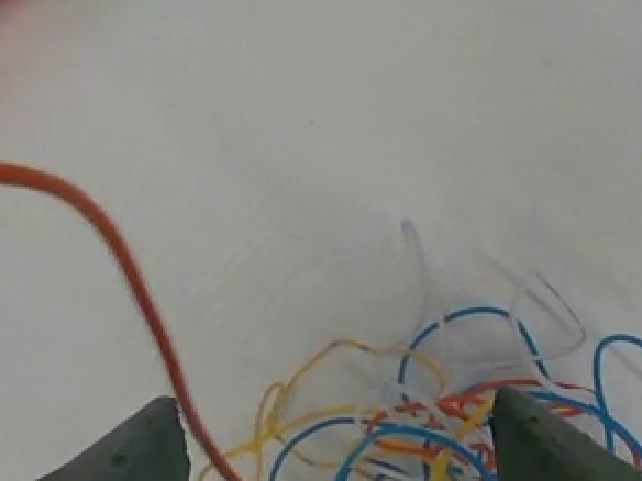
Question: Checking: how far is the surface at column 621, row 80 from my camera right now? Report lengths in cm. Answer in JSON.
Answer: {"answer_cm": 29.5}

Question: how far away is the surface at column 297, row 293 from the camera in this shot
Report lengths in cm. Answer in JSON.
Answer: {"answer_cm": 28.9}

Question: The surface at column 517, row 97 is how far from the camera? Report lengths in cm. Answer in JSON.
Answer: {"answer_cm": 29.7}

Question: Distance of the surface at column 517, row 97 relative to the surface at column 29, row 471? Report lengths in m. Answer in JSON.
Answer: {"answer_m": 0.209}

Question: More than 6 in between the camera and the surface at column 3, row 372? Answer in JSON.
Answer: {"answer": true}

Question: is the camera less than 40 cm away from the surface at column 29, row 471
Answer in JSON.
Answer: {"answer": true}

